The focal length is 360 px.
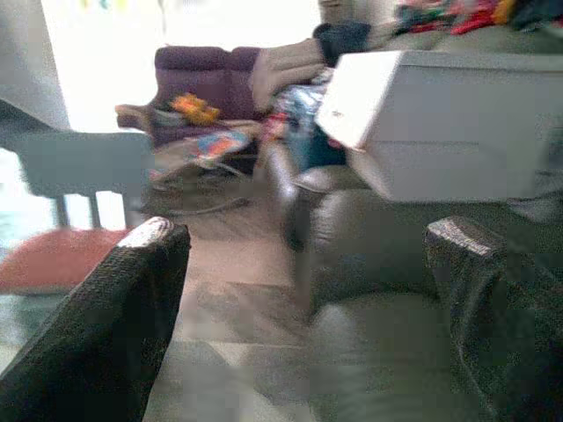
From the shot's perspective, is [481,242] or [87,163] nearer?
[481,242]

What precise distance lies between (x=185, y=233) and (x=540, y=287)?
0.09 m

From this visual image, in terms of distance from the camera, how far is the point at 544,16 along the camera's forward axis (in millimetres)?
1043

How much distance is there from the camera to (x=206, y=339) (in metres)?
1.08

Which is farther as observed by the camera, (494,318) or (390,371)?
(390,371)

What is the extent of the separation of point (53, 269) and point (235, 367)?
1.747 feet

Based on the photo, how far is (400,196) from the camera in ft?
2.40

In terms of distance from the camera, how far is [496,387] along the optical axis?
0.232 feet

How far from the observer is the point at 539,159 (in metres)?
0.73

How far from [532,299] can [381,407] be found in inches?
19.60

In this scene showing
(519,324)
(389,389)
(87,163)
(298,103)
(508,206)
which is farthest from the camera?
(298,103)

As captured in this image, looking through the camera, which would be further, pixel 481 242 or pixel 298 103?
pixel 298 103

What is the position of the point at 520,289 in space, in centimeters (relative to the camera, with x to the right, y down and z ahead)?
(4.4, 1.5, 6.5)

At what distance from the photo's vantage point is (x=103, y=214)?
3.371 feet

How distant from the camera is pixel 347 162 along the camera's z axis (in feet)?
3.27

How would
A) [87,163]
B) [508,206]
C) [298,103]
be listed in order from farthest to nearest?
1. [298,103]
2. [87,163]
3. [508,206]

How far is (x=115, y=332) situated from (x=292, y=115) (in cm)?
134.8

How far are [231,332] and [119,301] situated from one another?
1116 mm

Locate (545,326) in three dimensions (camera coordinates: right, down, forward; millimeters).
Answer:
(45, 20, 60)

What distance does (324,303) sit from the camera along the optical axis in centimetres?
68.8

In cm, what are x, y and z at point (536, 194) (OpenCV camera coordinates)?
(52.8, -2.5, 73.9)

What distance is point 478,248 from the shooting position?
7.8 cm

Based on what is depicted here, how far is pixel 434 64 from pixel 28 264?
39.48 inches
